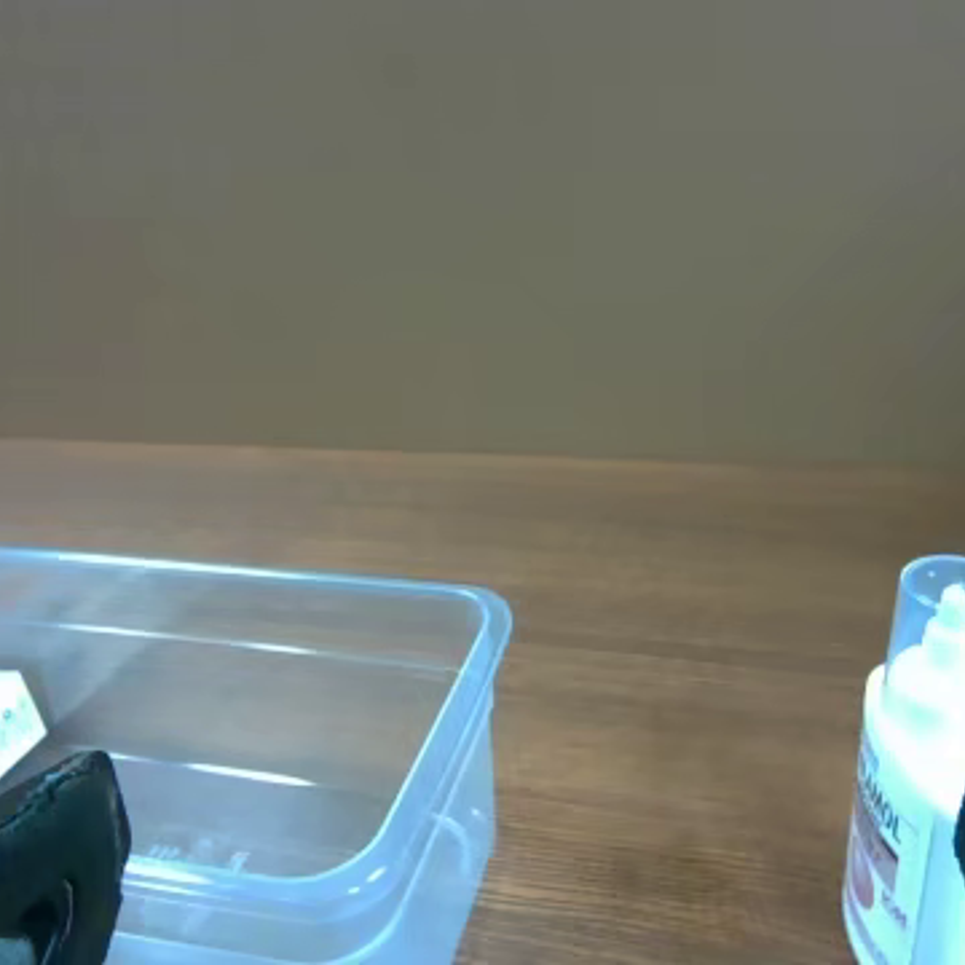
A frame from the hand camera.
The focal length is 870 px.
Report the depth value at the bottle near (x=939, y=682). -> 0.223 m
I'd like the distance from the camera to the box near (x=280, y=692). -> 0.337 m
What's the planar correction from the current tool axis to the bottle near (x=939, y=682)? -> 0.096 m to the right; 0.069 m down
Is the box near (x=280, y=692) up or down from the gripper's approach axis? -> down
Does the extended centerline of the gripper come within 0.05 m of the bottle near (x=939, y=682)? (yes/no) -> no
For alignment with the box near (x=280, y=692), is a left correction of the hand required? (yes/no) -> yes
